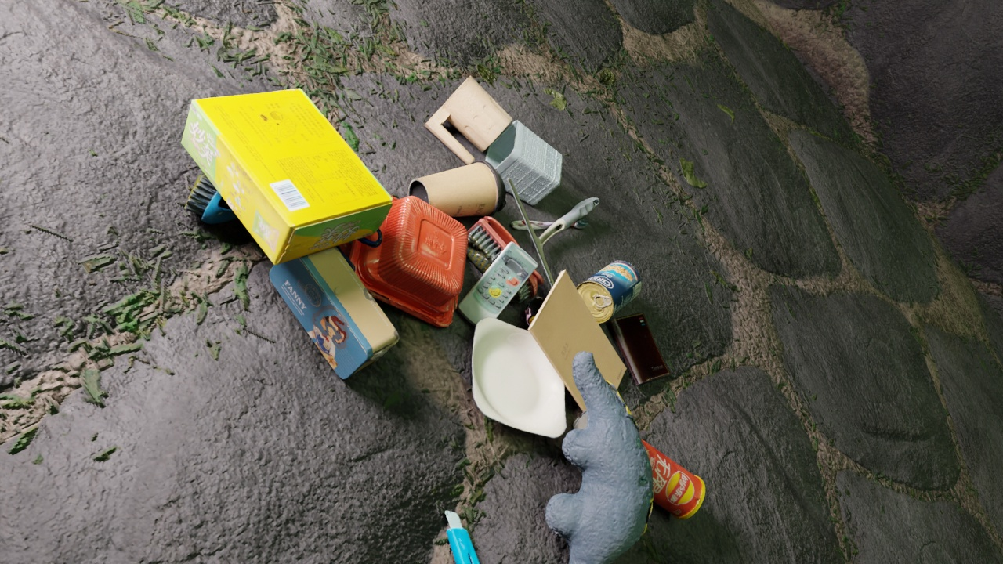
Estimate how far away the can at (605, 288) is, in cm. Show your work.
Edge pixels: (587, 307), (638, 272)
Real size parallel to the image plane ≈ 10.5 cm
Apparent size = √((638 - 587)² + (307 - 272)²) = 62 px
Focal length ≈ 720 px
Distance from the camera = focal length · real size / apparent size = 720 · 10.5 / 62 = 121.9 cm
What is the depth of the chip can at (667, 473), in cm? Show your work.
Edge pixels: (573, 422), (700, 505)
Real size parallel to the image plane ≈ 22.7 cm
Apparent size = √((700 - 573)² + (505 - 422)²) = 152 px
Distance from the camera = focal length · real size / apparent size = 720 · 22.7 / 152 = 107.5 cm
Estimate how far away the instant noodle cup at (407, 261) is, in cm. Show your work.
Edge pixels: (351, 244), (459, 295)
Real size parallel to the image plane ≈ 16.7 cm
Apparent size = √((459 - 351)² + (295 - 244)²) = 119 px
Distance from the camera = focal length · real size / apparent size = 720 · 16.7 / 119 = 101.0 cm
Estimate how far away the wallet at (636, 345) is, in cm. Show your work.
Edge pixels: (624, 316), (653, 380)
Real size parallel to the image plane ≈ 12.1 cm
Apparent size = √((653 - 624)² + (380 - 316)²) = 70 px
Distance from the camera = focal length · real size / apparent size = 720 · 12.1 / 70 = 124.5 cm
